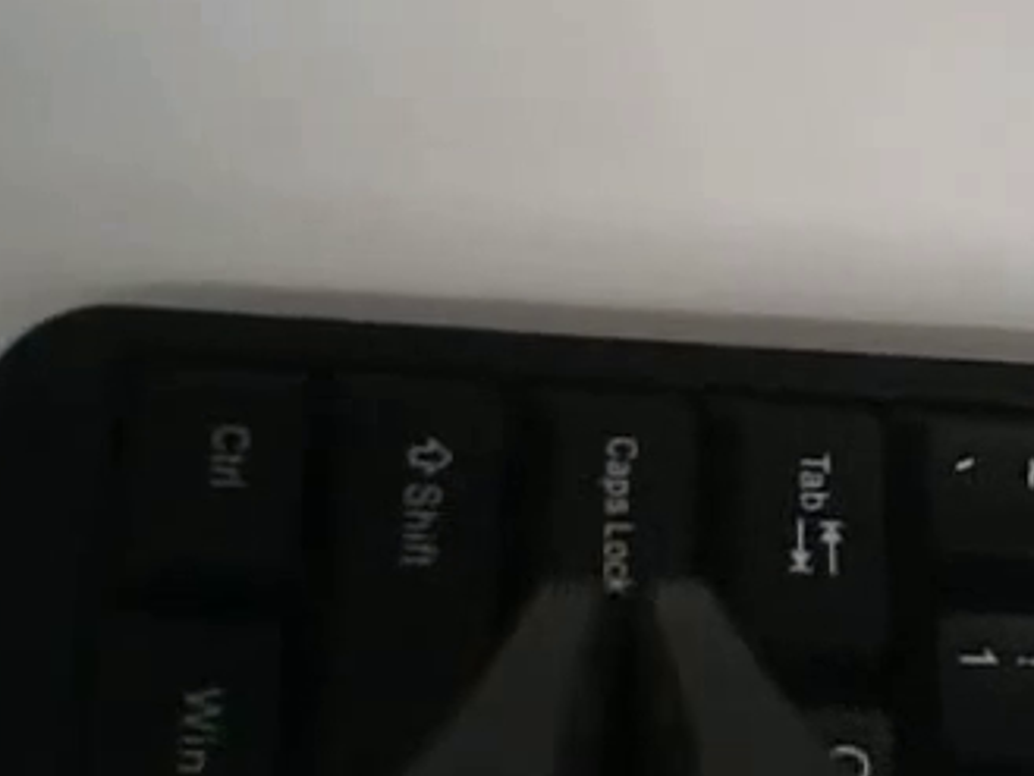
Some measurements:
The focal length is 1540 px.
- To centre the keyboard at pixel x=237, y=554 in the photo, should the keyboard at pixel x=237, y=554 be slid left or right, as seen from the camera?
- Right
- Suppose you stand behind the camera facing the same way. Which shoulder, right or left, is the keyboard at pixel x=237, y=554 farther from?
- Right
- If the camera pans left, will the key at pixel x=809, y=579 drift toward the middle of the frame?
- No
